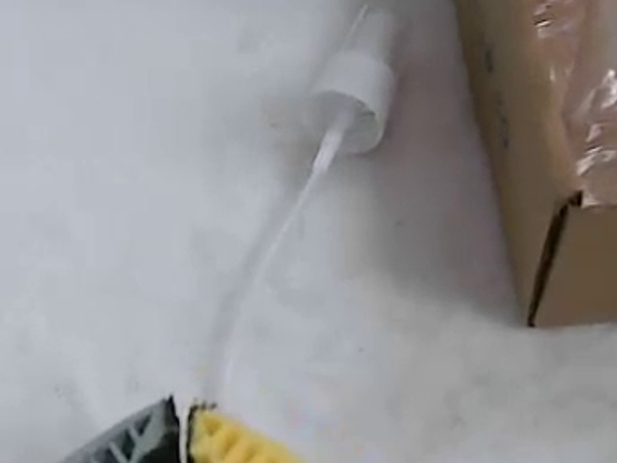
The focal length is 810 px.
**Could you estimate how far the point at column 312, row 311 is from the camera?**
20.3 centimetres.

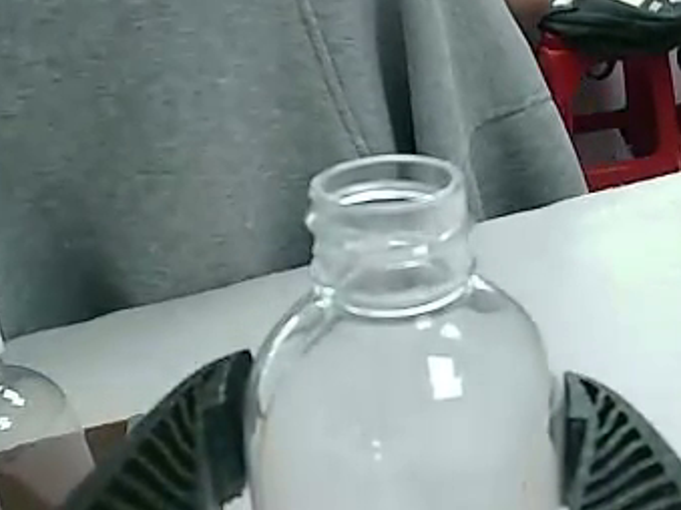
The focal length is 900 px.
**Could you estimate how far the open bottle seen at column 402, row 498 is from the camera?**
11.8 centimetres.

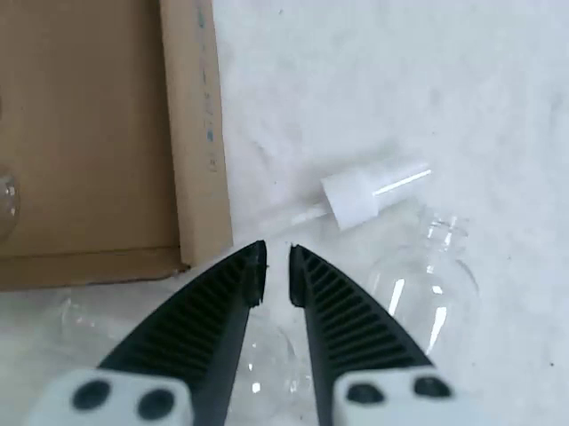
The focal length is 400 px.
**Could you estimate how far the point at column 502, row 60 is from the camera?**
17.3 centimetres.

